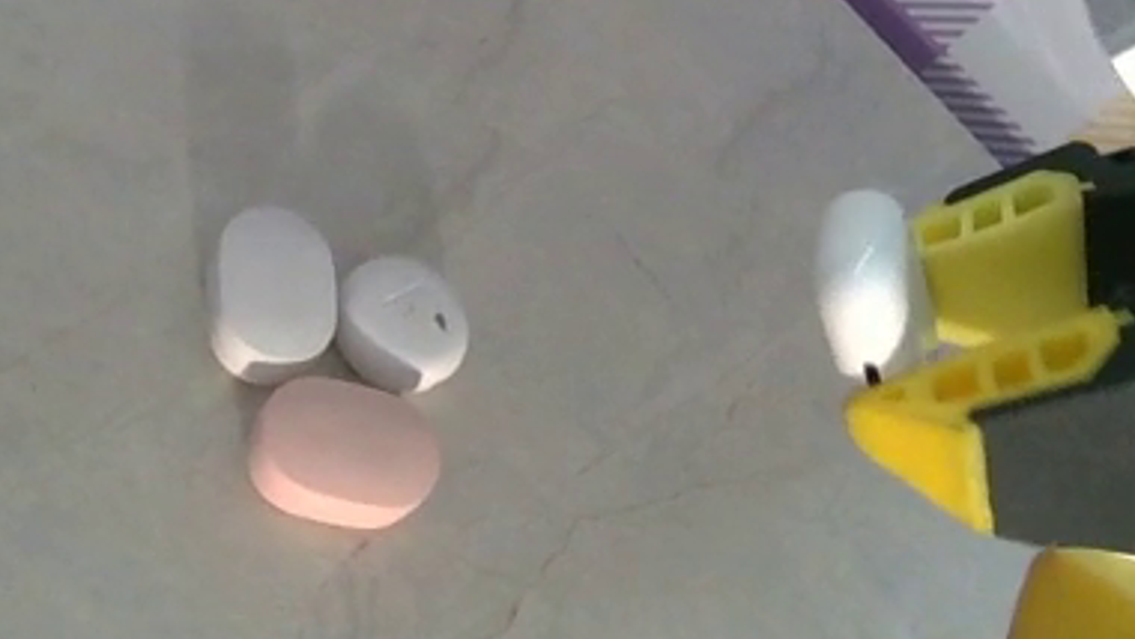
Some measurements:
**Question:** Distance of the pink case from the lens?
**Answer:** About 35.6 cm.

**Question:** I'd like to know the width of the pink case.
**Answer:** About 5.8 cm.

